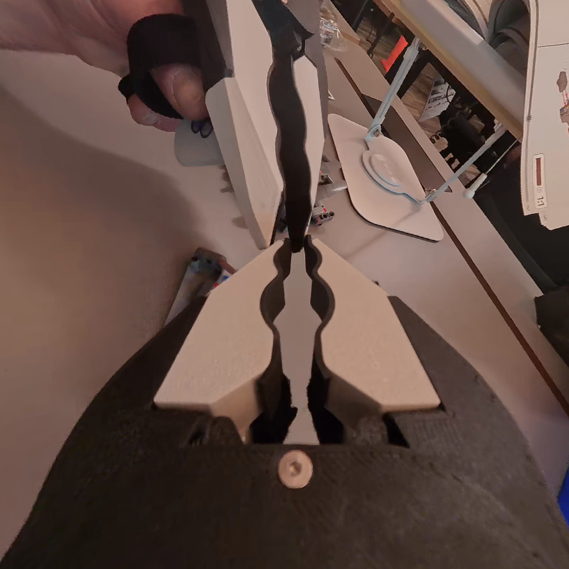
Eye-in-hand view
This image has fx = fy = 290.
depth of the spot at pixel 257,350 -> 7.7 cm.
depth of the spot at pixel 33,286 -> 17.2 cm.
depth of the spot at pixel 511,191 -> 100.5 cm.
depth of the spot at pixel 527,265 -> 95.8 cm.
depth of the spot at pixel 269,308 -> 9.5 cm.
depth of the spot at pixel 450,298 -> 34.7 cm.
